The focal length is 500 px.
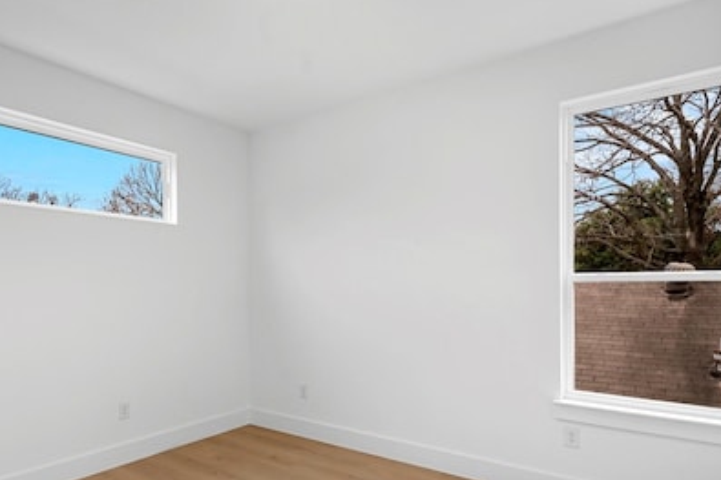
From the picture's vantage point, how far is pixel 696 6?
2.90 m

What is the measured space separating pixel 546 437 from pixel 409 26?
253 centimetres

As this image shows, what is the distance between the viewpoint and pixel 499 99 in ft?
11.2

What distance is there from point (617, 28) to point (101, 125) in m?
3.27

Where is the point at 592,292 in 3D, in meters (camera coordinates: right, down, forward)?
(1.35, 0.33, 3.10)

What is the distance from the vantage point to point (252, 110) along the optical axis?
13.6 feet

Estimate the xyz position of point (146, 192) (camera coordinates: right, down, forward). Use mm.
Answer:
(-1683, -364, 3783)

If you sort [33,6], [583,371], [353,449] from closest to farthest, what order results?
[33,6] → [583,371] → [353,449]

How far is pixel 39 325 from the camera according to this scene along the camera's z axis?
2.92 meters

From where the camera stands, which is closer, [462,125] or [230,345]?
[462,125]

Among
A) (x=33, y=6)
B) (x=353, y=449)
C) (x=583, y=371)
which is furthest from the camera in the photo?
(x=353, y=449)

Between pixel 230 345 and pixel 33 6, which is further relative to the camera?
pixel 230 345

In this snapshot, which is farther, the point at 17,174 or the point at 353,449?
the point at 353,449

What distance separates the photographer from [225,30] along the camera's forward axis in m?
2.90

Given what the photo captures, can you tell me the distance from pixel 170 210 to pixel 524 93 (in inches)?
106

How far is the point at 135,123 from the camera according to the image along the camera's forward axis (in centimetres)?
366

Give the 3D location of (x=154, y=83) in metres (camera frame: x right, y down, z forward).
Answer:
(-1.48, -1.11, 3.52)

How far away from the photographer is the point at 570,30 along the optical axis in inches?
123

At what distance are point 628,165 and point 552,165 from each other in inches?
15.7

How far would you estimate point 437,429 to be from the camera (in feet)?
11.3

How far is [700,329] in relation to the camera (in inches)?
111

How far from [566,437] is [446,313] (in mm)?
1032

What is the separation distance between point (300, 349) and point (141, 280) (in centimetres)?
143
